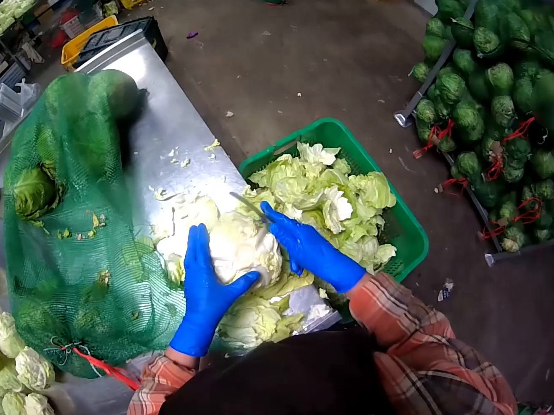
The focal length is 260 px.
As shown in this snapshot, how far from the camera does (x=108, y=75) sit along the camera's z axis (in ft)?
1.551

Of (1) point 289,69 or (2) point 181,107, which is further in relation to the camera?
(1) point 289,69

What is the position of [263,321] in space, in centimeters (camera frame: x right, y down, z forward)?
(-2.3, 21.6, 45.8)

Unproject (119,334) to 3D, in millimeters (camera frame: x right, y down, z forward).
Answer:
(-309, 260, 402)

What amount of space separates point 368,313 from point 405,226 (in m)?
0.514

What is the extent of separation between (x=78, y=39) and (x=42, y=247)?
85.94 inches

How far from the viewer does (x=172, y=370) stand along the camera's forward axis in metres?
0.277

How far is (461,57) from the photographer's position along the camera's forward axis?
0.771 meters

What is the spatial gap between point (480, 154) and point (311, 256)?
127.9 centimetres

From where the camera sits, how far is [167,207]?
21.22 inches

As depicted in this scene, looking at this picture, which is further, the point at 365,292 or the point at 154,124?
the point at 154,124

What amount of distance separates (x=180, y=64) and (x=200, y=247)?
1.792 m

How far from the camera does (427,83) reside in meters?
1.153

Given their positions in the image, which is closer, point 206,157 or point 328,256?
point 328,256

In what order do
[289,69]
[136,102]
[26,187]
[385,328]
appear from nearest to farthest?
[385,328], [26,187], [136,102], [289,69]

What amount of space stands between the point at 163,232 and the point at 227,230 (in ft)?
0.690

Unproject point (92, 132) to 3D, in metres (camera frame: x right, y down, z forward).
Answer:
(-0.413, -0.169, 0.456)

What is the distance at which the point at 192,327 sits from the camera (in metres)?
0.324

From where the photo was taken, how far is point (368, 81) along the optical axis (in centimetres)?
162.1

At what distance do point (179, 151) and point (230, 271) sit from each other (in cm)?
34.5

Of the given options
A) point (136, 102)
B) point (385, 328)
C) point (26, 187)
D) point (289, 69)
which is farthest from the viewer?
point (289, 69)

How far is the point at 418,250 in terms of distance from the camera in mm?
756

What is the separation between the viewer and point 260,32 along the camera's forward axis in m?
1.745
